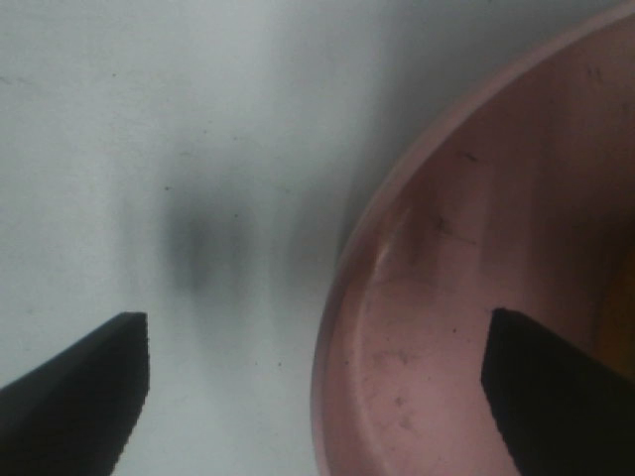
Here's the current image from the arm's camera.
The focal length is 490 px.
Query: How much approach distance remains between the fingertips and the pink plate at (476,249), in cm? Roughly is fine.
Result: 4 centimeters
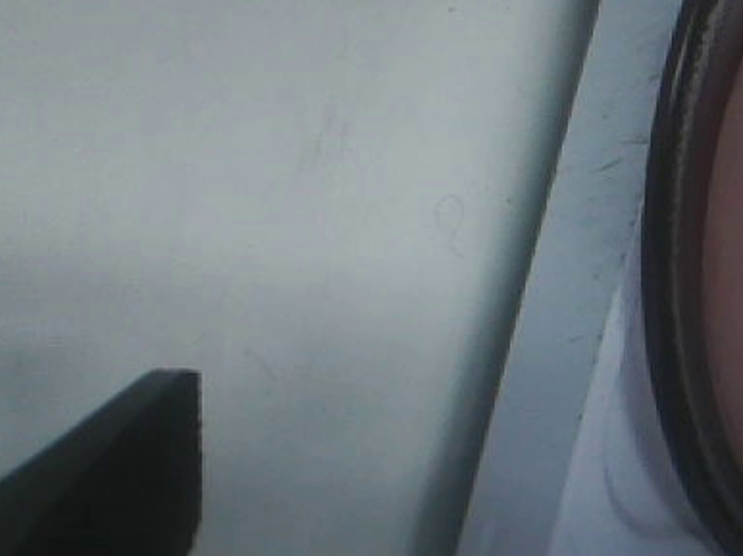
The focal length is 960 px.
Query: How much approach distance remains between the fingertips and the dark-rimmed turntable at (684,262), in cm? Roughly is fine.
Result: 8 centimeters
